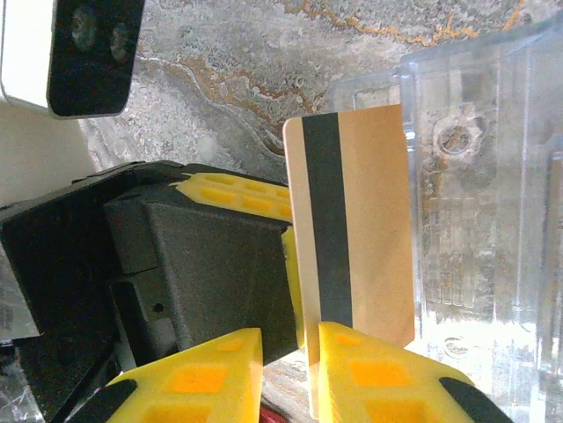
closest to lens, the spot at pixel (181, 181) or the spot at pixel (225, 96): spot at pixel (181, 181)
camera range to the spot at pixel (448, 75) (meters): 0.103
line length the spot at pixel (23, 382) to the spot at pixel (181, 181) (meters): 0.062
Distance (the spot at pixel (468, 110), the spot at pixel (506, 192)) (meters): 0.028
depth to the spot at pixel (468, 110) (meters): 0.103
